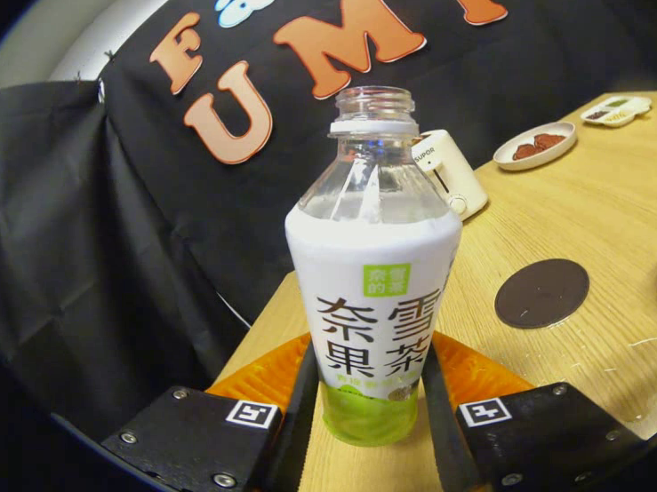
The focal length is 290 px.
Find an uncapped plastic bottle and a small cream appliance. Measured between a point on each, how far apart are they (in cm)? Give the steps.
Uncapped plastic bottle: pixel (370, 271), depth ≈ 7.8 cm
Small cream appliance: pixel (453, 174), depth ≈ 40.5 cm
Difference across the image ≈ 14.4 cm
Depth difference = 40.5 - 7.8 = 32.7 cm
Straight-line distance = √(difference across the image² + depth difference²) = √(14.4² + 32.7²) = 35.7 cm
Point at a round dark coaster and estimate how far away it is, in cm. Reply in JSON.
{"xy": [540, 292], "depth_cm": 19.7}
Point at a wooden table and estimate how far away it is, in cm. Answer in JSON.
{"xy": [595, 209], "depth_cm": 24.2}
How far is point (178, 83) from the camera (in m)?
0.714
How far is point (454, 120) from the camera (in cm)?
67.7
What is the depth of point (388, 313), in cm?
8.4
